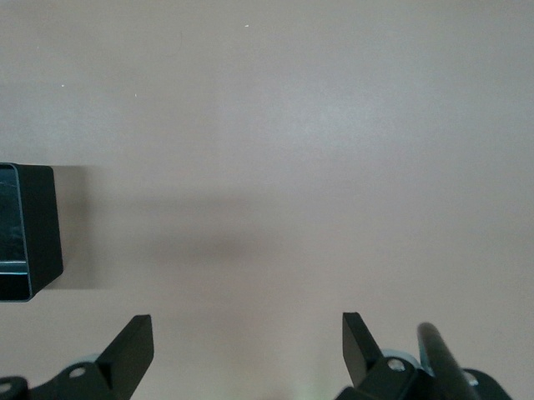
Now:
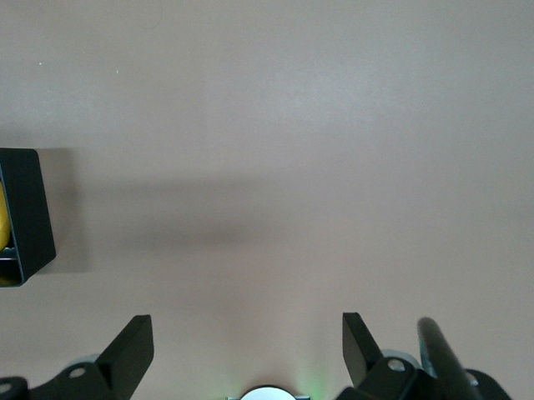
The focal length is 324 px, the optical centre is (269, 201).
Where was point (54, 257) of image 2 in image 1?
[62, 272]
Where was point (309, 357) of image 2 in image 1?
[311, 381]
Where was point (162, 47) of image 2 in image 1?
[180, 73]
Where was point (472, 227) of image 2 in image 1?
[475, 255]
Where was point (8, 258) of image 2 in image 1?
[18, 273]
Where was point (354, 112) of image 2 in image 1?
[361, 141]
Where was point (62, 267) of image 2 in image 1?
[69, 283]
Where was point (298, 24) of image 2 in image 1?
[310, 57]
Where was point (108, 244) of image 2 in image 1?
[115, 261]
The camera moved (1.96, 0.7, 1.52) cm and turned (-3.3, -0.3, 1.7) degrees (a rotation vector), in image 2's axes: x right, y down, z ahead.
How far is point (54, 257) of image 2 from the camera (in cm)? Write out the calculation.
Match in image 1: (62, 272)
Lens distortion: small
Corrected for the turn = (62, 272) rotated by (3.3, 0.3, -1.7) degrees = (69, 258)
Parallax in x = 69 − 54 = 15 px
Pixels from centre = 69 − 269 = -200 px
Depth = (focal length × move right − pixels from centre × move ahead) ÷ parallax = (324 × 1.96 − (-200) × 1.52) ÷ 15 = (635.04 − (-304)) ÷ 15 = 939.04 ÷ 15 = 62.6 cm
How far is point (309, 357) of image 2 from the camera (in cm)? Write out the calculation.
Match in image 1: (311, 381)
Lens distortion: small
Corrected for the turn = (311, 381) rotated by (3.3, 0.3, -1.7) degrees = (316, 356)
Parallax in x = 316 − 309 = 7 px, too small to triangulate
Estimated depth ≈ 68.9 cm
